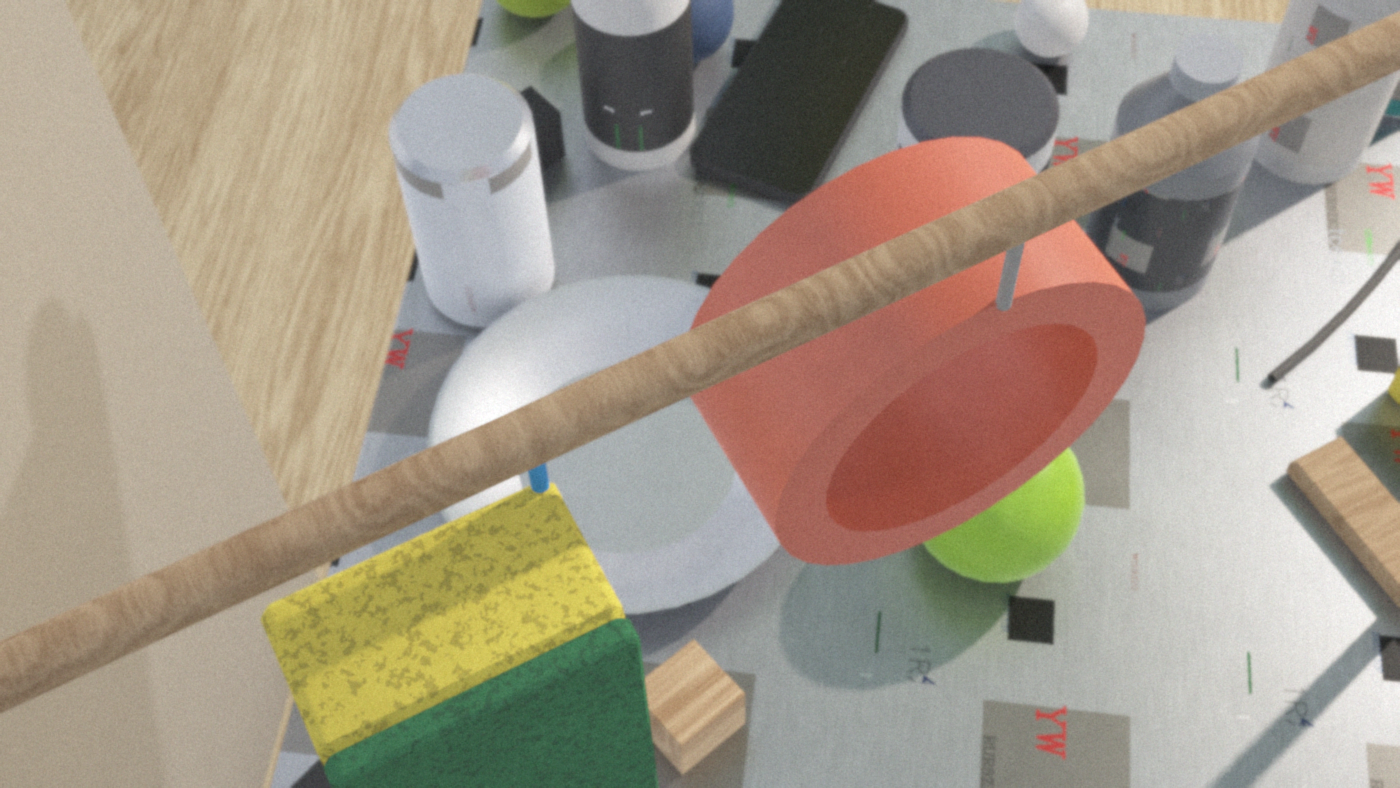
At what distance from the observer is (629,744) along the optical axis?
0.370 meters

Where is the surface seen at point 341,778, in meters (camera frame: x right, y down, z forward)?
(-0.064, 0.069, 0.318)

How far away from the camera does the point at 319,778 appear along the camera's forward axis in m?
0.740

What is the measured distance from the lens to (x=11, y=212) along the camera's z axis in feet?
3.590

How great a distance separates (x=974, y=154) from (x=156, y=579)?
8.26 inches

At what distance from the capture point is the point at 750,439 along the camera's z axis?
0.413 metres

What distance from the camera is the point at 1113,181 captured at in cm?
35.9

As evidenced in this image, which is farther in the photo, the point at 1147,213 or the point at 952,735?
the point at 1147,213

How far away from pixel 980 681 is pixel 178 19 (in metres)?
1.773

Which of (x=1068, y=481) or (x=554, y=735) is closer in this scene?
(x=554, y=735)

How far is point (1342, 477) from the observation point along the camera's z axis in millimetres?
832

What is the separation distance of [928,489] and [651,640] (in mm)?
363

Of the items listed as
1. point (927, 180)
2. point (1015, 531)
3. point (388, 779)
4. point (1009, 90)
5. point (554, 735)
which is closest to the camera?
point (388, 779)

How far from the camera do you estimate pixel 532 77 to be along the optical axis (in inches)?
39.07

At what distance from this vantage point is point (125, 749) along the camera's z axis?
1.359 metres

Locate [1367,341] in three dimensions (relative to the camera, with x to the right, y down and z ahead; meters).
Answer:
(0.333, -0.026, 0.887)

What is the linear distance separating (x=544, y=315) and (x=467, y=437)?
557 mm

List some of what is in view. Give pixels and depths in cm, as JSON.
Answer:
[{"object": "bottle", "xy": [1185, 205], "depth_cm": 82.9}, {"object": "can", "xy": [473, 195], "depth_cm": 80.9}]
